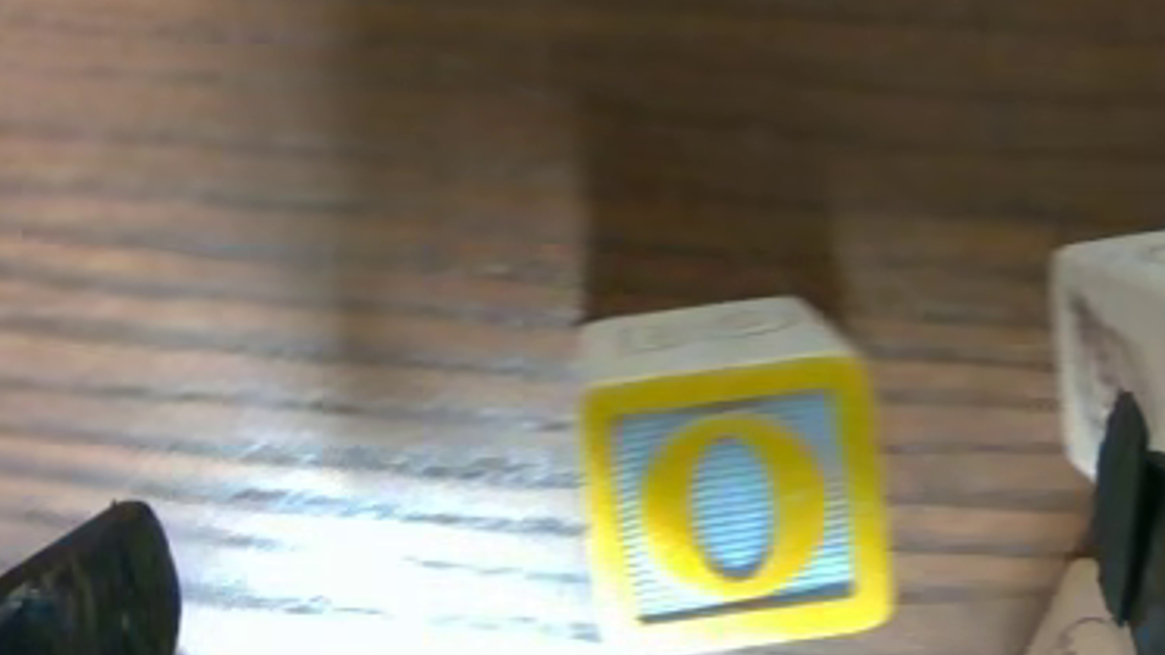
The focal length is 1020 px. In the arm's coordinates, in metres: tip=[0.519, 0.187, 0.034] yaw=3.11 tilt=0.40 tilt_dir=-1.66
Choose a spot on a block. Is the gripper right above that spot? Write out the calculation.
Block: at (731, 446)
Spot straight below the gripper: (609, 550)
Error right in the image ≈ 0.012 m
Error up in the image ≈ 0.010 m
Image right, in the arm's axes = (cos(yaw), sin(yaw)) = (cos(3.11), sin(3.11)) = (-1.000, 0.032)
Image up, in the arm's axes = (-sin(yaw), cos(yaw)) = (-0.032, -1.000)
Move = error right × image right + error up × image up = 0.012 × (-1.000, 0.032) + 0.010 × (-0.032, -1.000) = (-0.012, -0.010) m
New position = tip + move = (0.519, 0.187) + (-0.012, -0.010) = (0.507, 0.177) m
Distance to move = √((-0.012)² + (-0.010)²) = 0.016 m
Lined up (within 0.02 m)? 0.016 < 0.02, so yes
